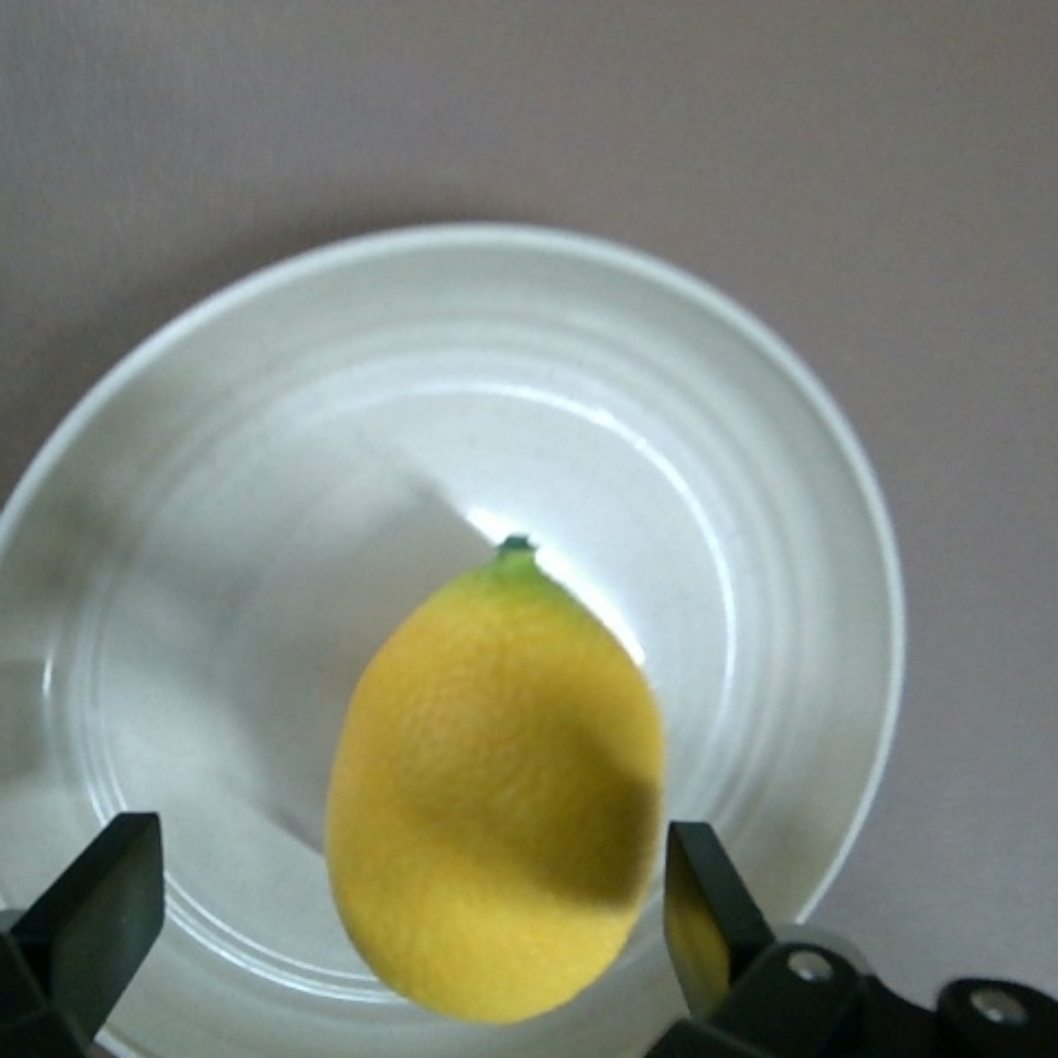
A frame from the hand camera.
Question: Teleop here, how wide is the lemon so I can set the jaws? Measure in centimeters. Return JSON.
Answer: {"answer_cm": 6.7}

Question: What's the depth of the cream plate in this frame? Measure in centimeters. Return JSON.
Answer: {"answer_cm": 17.3}

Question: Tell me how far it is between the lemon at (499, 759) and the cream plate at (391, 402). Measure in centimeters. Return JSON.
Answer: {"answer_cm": 7.7}

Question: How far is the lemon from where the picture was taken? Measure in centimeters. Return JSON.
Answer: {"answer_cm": 13.3}

